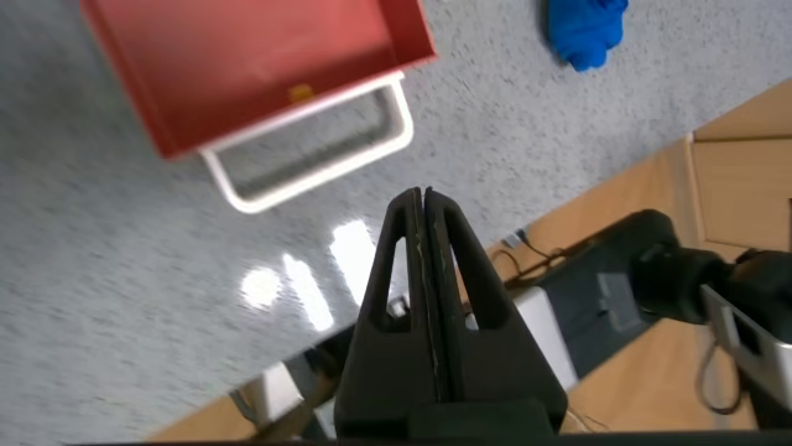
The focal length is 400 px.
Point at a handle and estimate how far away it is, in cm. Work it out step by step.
Location: (251, 205)
Edges: (218, 184), (407, 108)
Apparent span = √((407 - 218)² + (184 - 108)²) = 204 px
Real span ≈ 14.8 cm
Distance from the camera = focal length · real span / apparent span = 400 · 14.8 / 204 = 29.0 cm
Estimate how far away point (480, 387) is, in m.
0.069
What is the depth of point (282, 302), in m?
0.330
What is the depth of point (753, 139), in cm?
135.5
